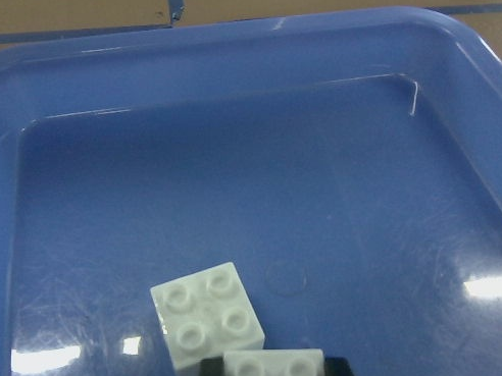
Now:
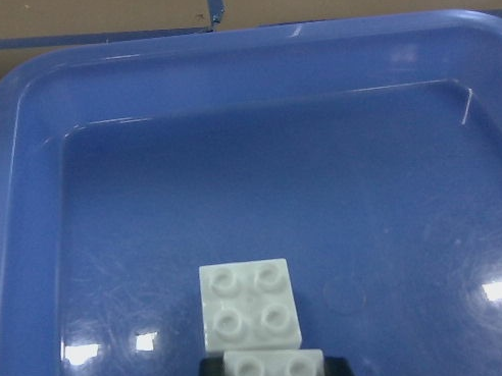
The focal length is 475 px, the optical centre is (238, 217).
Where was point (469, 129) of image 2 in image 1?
[416, 121]
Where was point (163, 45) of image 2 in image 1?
[118, 41]
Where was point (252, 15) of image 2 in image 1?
[211, 12]
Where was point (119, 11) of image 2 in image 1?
[80, 9]
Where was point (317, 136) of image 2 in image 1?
[270, 129]
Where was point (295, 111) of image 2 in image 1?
[249, 105]
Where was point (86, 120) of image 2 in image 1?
[43, 116]
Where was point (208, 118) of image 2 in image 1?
[165, 113]
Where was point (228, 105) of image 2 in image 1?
[184, 100]
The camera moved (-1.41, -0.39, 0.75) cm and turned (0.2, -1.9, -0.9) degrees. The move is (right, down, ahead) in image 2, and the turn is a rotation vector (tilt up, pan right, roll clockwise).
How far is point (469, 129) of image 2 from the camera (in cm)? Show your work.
Match in image 1: (416, 121)
Lens distortion: small
Without the rotation = (416, 121) rotated by (-0.2, 1.9, 0.9) degrees = (436, 124)
Disparity in x = 436 - 469 = -33 px
Pixels from centre = 436 - 238 = 198 px
Depth = (focal length * move right - pixels from centre * move ahead) / disparity = (475 * (-1.41) - 198 * 0.75) / (-33) = (-669.75 - 148.5) / (-33) = -818.25 / (-33) = 24.8 cm
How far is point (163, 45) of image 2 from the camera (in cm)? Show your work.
Match in image 1: (118, 41)
Lens distortion: small
Without the rotation = (118, 41) rotated by (-0.2, 1.9, 0.9) degrees = (137, 43)
Disparity in x = 137 - 163 = -26 px
Pixels from centre = 137 - 238 = -101 px
Depth = (focal length * move right - pixels from centre * move ahead) / disparity = (475 * (-1.41) - (-101) * 0.75) / (-26) = (-669.75 - (-75.75)) / (-26) = -594 / (-26) = 22.8 cm
